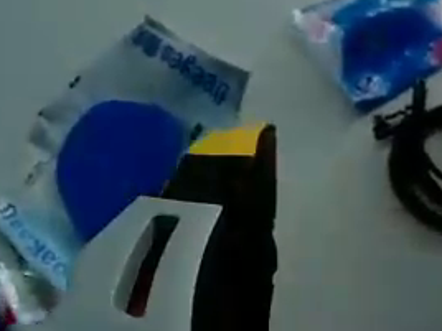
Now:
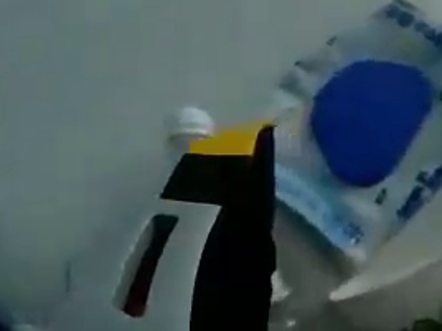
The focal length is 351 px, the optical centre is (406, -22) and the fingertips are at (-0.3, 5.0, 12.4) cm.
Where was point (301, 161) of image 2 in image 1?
[51, 221]
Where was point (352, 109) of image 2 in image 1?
[96, 161]
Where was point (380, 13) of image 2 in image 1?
[126, 41]
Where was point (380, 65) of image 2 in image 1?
[123, 105]
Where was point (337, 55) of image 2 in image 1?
[80, 97]
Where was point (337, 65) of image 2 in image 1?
[81, 109]
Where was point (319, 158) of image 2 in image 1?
[65, 218]
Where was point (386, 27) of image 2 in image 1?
[131, 57]
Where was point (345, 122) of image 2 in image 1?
[90, 176]
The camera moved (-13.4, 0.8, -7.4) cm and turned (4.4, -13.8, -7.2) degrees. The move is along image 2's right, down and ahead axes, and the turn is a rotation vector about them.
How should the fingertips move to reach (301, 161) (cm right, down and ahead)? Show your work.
In image 1: (51, 221)
Lens distortion: too large to triangulate
Depth by eye ≈ 19.3 cm
Right of the camera ≈ -6.6 cm
Down from the camera ≈ 11.6 cm
Offset = (right, down, depth) − fingertips = (-6.6, 11.6, 19.3) − (-0.3, 5.0, 12.4) = (-6.3, 6.6, 6.9) cm
If I closed now, would that point be between the fingertips? no
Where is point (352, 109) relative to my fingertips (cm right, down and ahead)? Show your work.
In image 1: (96, 161)
Lens distortion: too large to triangulate
Depth by eye ≈ 23.4 cm
Right of the camera ≈ -3.8 cm
Down from the camera ≈ 9.3 cm
Offset = (right, down, depth) − fingertips = (-3.8, 9.3, 23.4) − (-0.3, 5.0, 12.4) = (-3.5, 4.3, 11.0) cm
If I closed now, would that point be between the fingertips? no
